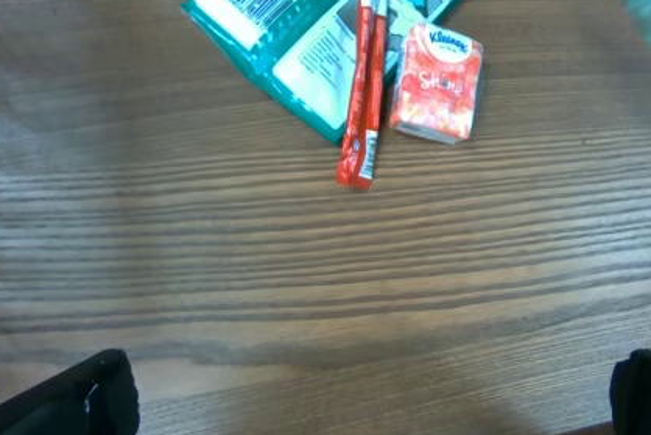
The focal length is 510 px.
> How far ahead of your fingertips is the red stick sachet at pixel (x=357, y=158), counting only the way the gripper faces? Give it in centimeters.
Around 24.5 centimeters forward.
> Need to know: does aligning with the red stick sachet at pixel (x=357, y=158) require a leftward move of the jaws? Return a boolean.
true
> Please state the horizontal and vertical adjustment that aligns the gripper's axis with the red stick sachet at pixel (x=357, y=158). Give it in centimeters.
Go 1.6 centimeters left and 5.3 centimeters down.
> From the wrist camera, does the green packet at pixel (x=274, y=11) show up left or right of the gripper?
Left, that's it.
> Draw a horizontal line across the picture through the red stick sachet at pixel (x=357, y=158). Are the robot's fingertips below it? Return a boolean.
True.
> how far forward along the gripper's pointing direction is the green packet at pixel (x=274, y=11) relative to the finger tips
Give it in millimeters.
Approximately 295 millimeters.
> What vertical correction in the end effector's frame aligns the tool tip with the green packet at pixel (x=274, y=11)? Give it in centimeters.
The gripper should go 3.5 centimeters up.
